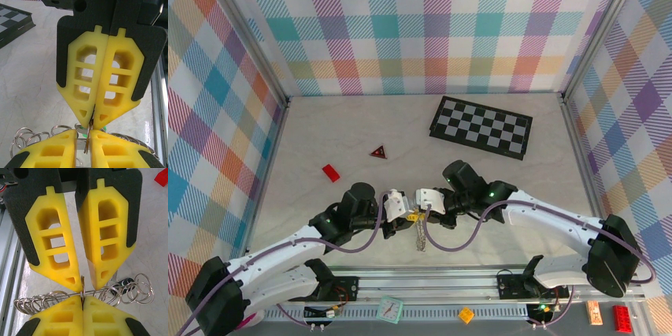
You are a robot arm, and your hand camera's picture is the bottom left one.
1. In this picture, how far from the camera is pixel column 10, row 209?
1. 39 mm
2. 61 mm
2. 61 mm
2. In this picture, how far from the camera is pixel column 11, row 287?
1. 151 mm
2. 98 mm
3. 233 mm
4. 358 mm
3. 233 mm
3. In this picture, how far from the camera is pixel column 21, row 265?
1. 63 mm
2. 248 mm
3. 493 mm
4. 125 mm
2. 248 mm
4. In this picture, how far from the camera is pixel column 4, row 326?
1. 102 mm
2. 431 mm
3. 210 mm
3. 210 mm
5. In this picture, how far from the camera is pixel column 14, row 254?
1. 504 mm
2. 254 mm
2. 254 mm
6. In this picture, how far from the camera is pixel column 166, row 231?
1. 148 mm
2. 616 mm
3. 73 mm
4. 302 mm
4. 302 mm
